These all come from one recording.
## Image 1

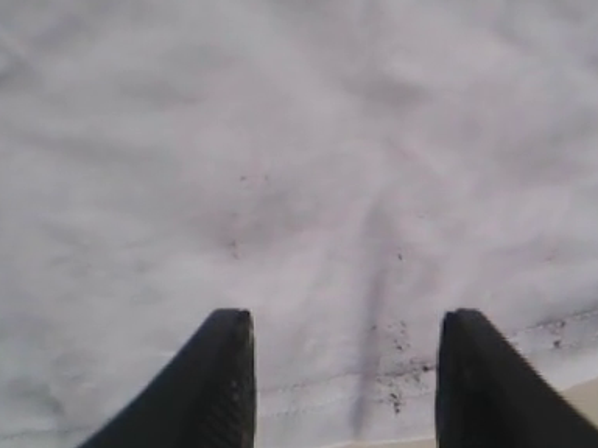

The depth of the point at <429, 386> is 9 inches.
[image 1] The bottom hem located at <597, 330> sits 9 inches from the camera.
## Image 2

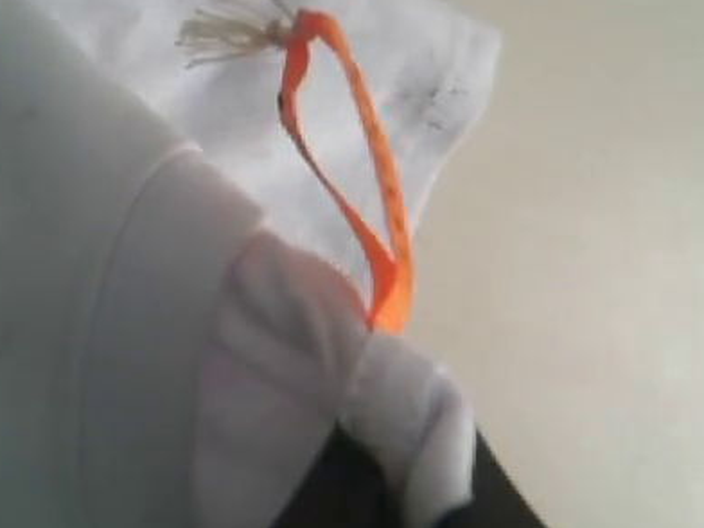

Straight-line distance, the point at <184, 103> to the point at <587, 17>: 6 inches.
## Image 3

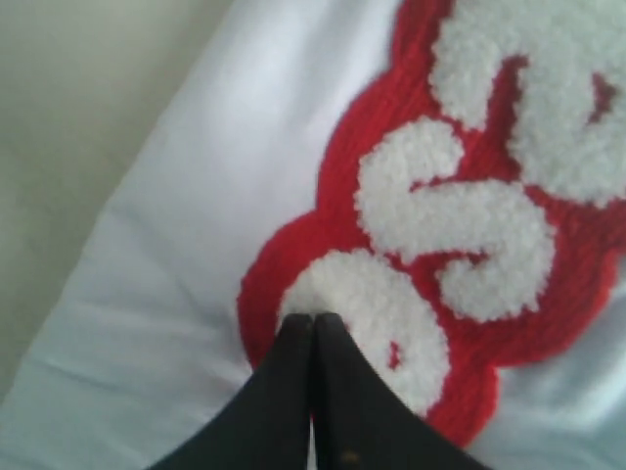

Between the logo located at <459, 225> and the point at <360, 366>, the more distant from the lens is the logo located at <459, 225>.
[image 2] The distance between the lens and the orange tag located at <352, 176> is 12 inches.
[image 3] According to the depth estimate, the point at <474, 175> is 5 inches from the camera.
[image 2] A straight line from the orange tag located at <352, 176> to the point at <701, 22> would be 7 inches long.
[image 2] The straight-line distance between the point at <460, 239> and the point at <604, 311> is 3 inches.
